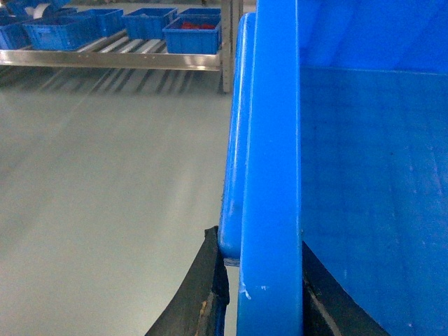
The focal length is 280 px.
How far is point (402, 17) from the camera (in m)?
0.235
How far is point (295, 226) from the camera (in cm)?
7.1
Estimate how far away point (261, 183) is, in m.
0.076
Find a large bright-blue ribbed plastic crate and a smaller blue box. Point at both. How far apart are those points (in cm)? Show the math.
Large bright-blue ribbed plastic crate: at (183, 41), depth ≈ 157.8 cm
Smaller blue box: at (12, 35), depth ≈ 167.8 cm
Offset in the image plane ≈ 103.2 cm
Depth offset = 167.8 − 157.8 = 10.0 cm
Total distance = √(offset in the image plane² + depth offset²) = √(103.2² + 10.0²) = 103.7 cm
